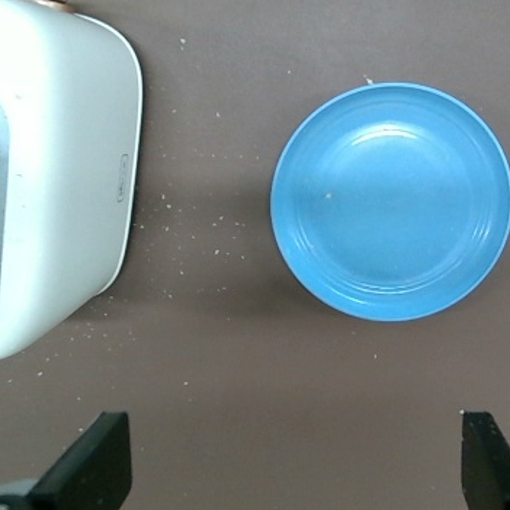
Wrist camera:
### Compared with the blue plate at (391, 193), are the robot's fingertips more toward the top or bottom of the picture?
bottom

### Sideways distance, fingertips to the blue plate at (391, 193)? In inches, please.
2.3 right

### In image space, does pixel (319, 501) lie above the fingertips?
no

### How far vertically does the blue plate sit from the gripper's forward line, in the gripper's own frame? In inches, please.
1.9 up

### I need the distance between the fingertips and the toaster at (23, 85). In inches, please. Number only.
9.7

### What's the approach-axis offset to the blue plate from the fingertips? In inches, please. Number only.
12.6

